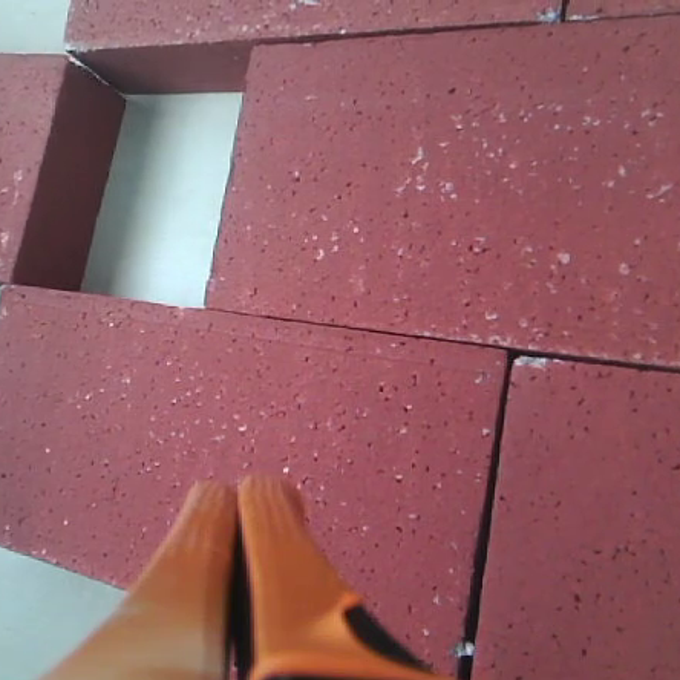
Report the horizontal and vertical correction that brings the gripper in line with the brick at <516, 187>.
Answer: Right: 10.0cm; up: 2.7cm
How far off is the brick at <516, 187> from whoever took this picture?
Answer: ~27.2cm
